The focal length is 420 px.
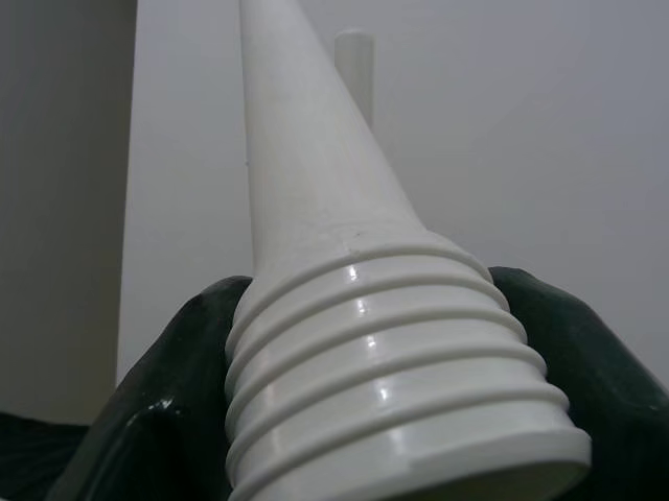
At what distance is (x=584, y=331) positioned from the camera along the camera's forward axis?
0.210ft

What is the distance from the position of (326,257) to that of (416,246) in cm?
1.3

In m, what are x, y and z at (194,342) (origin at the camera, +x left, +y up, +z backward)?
(0.021, -0.015, -0.065)

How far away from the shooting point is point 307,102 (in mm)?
95

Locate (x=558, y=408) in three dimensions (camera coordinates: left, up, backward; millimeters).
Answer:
(-31, -23, -59)

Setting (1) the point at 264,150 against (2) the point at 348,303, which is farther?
(1) the point at 264,150

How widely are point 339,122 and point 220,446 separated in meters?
0.07

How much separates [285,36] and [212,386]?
3.65 inches

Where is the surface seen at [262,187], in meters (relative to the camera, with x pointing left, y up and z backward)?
(0.015, 0.012, -0.087)

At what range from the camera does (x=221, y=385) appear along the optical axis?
0.207 feet

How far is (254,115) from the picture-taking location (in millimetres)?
102

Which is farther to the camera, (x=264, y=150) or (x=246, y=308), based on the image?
(x=264, y=150)

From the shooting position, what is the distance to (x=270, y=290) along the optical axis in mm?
63

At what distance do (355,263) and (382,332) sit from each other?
1.1 cm

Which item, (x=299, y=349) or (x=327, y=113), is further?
(x=327, y=113)

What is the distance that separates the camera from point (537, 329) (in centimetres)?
6.9

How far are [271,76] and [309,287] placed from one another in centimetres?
6.5

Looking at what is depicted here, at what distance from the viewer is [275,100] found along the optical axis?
0.10 metres

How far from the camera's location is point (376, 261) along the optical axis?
0.06 m

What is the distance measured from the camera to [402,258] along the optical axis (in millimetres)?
62

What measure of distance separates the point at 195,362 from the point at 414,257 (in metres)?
0.04
